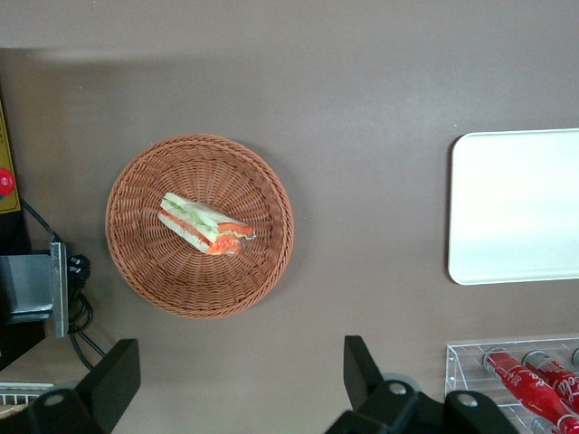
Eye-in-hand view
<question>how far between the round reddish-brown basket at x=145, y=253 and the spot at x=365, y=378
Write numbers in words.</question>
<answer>Fifty-four centimetres</answer>
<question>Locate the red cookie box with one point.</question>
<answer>No red cookie box in view</answer>
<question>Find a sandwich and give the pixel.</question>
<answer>x=204, y=225</answer>
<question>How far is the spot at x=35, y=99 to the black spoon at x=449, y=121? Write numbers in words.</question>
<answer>Not in this picture</answer>
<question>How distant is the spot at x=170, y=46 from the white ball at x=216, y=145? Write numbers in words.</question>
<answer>Not in view</answer>
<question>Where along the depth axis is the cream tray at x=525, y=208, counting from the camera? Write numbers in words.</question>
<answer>Sixty-one centimetres</answer>
